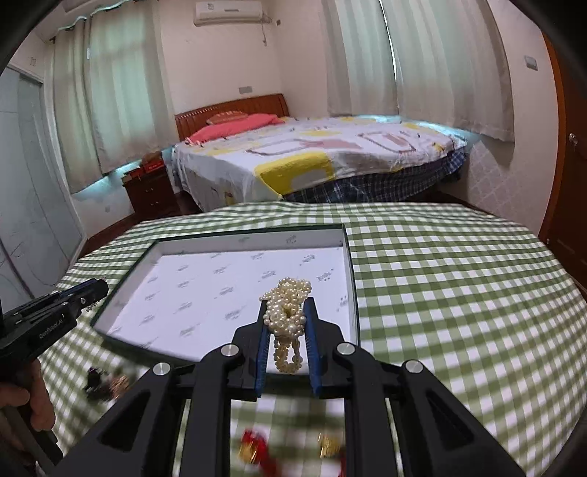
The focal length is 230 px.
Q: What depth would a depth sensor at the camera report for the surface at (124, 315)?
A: Around 26.2 cm.
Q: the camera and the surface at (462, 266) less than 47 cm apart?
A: Yep.
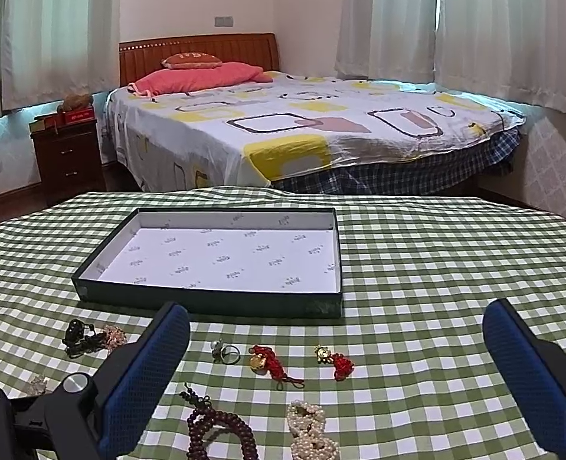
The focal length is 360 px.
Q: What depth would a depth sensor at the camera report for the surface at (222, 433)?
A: Around 25.8 cm.
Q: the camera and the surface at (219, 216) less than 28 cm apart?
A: Nope.
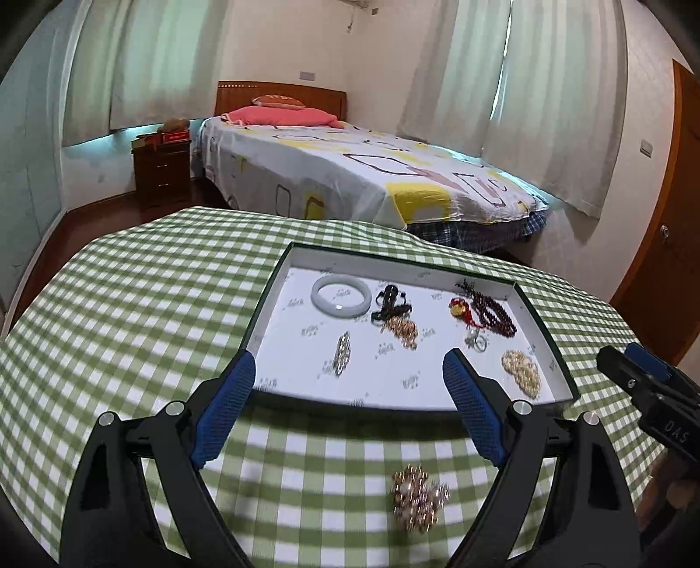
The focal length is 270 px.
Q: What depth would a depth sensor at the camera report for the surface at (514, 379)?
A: Around 24.2 cm.
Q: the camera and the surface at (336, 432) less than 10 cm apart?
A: Nope.
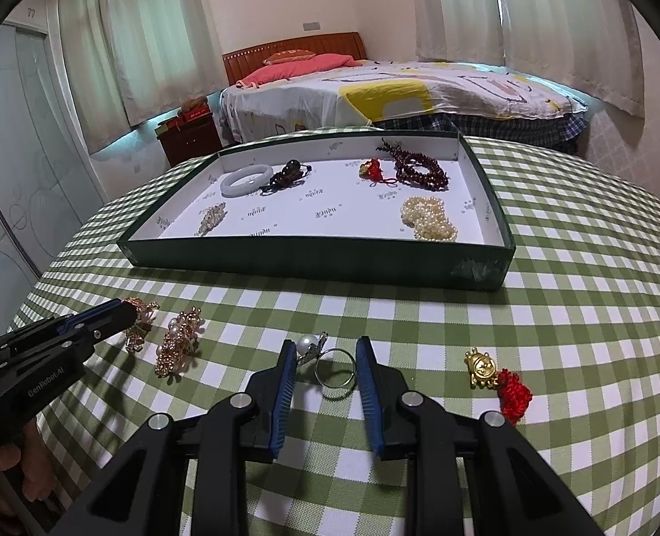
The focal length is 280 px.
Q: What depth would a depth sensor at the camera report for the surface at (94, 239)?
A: Around 34.6 cm.
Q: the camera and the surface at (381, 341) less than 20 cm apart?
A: Yep.
